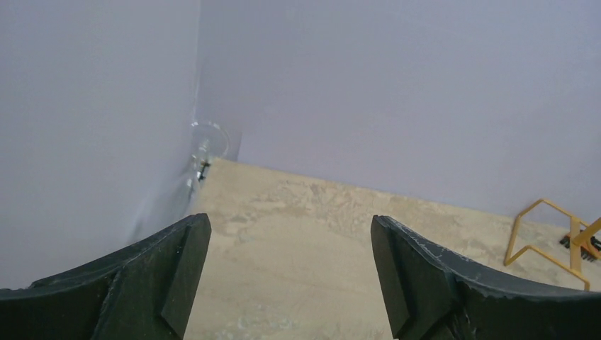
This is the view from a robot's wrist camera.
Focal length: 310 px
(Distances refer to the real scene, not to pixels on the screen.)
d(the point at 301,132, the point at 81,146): 28 centimetres
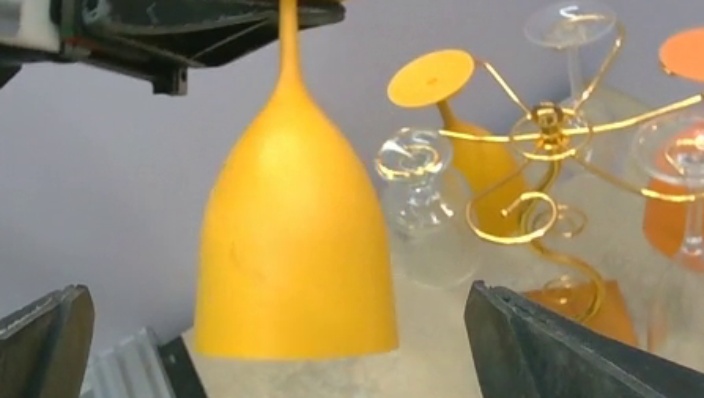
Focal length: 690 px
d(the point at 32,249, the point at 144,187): 15 centimetres
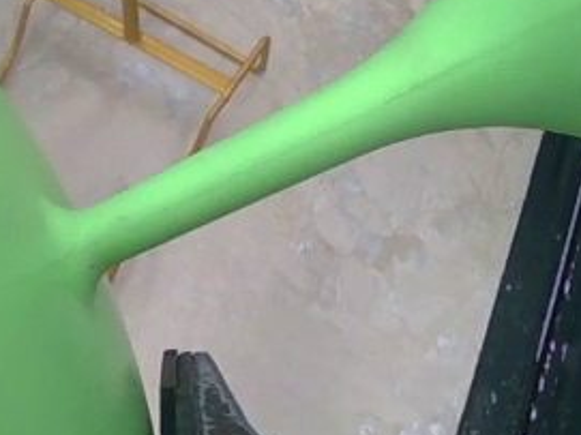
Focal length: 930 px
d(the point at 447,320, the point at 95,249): 53 centimetres
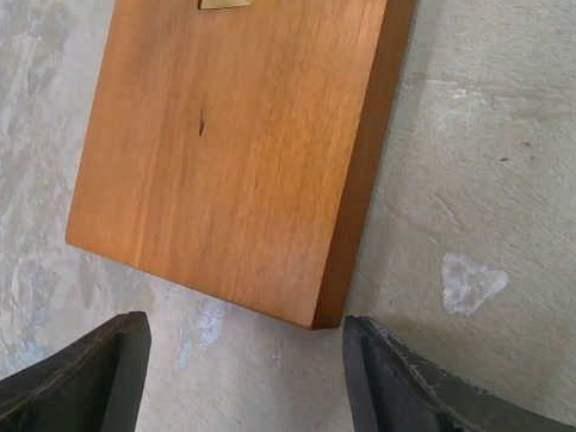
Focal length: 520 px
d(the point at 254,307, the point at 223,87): 7 centimetres
